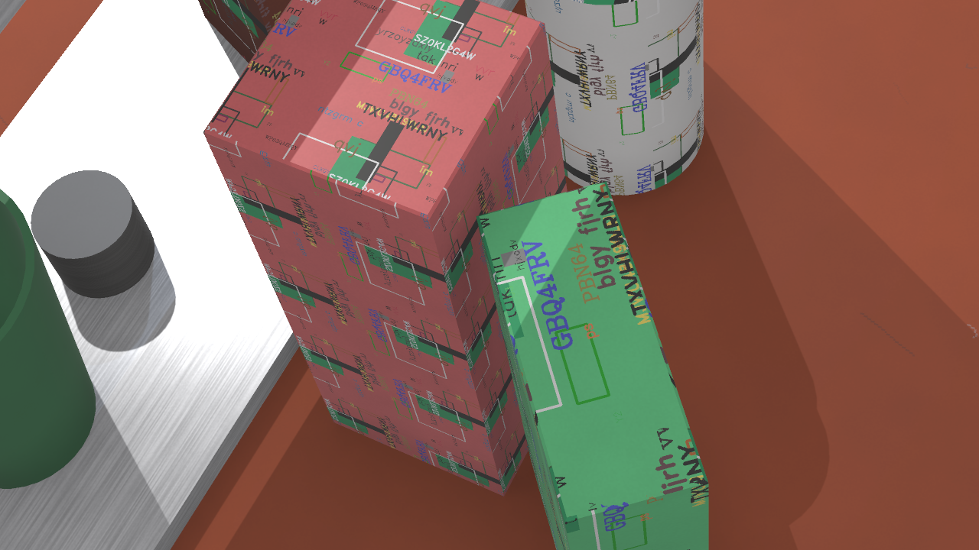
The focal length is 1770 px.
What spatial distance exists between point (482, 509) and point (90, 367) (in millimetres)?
161

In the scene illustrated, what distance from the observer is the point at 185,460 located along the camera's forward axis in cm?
65.1

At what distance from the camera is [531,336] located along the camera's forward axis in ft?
1.558

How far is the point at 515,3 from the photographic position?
0.751 meters

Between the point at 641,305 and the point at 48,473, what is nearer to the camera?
the point at 641,305

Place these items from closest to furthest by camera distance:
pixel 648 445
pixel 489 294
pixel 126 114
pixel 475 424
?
1. pixel 648 445
2. pixel 489 294
3. pixel 475 424
4. pixel 126 114

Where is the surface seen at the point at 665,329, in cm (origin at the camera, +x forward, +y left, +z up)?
(66.9, -6.6, -2.1)

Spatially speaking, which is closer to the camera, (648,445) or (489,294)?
(648,445)

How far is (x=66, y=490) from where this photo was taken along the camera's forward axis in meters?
0.651

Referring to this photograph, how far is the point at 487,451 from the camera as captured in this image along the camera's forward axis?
609 mm

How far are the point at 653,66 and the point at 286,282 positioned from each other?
0.511 feet

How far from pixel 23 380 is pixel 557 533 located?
185 mm

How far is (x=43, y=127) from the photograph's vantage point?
28.81 inches

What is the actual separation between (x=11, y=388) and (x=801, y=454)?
277 mm

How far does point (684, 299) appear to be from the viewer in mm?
675

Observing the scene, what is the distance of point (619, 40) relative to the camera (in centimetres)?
60.5

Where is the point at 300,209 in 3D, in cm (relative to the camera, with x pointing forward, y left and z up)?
(50.7, 5.4, 1.9)
